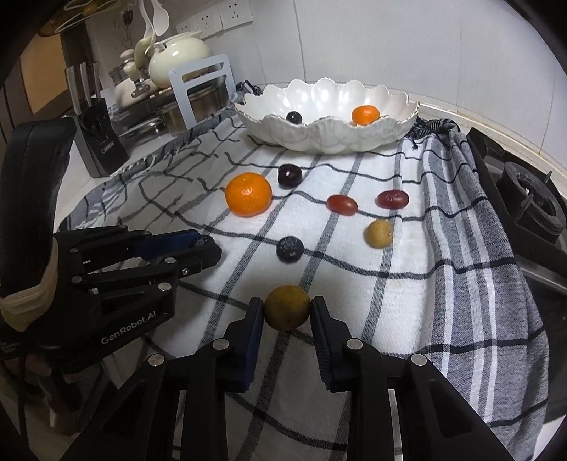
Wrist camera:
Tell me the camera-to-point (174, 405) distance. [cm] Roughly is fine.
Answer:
about 5cm
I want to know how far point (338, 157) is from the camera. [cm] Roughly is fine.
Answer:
about 26cm
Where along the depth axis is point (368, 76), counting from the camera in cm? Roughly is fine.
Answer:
about 33cm
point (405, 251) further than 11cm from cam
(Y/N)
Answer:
Y
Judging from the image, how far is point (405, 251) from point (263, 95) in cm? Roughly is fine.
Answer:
about 36cm
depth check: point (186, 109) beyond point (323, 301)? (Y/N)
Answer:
Y
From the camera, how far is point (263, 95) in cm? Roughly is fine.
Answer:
about 34cm
